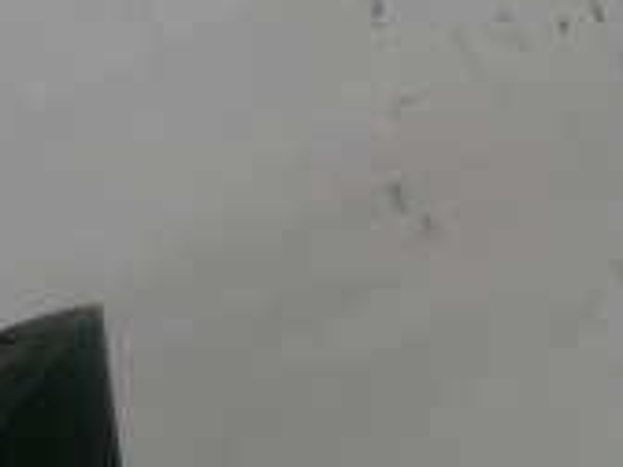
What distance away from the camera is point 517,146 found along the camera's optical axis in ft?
0.640

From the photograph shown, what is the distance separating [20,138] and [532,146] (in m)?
0.120

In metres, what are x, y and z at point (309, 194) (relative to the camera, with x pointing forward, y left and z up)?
(0.194, 0.000, 0.009)

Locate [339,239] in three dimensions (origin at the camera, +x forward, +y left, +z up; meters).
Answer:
(0.194, -0.007, -0.002)

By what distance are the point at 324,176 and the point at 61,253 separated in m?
0.064

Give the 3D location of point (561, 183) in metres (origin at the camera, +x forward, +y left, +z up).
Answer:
(0.196, -0.062, 0.012)

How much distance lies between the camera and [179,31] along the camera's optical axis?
7.58 inches

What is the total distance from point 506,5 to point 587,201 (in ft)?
0.170

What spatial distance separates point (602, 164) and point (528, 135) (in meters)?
0.020

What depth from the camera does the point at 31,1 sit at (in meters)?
0.192

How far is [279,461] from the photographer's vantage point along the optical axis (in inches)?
7.66

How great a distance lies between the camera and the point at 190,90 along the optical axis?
0.193 meters

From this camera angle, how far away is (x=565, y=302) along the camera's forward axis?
19.6cm

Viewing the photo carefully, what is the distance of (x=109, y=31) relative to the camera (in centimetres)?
19.2

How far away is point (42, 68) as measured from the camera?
0.192m

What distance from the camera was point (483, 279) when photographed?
0.195 m

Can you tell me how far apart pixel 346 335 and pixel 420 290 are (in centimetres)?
2.1

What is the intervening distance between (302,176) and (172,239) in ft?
0.111
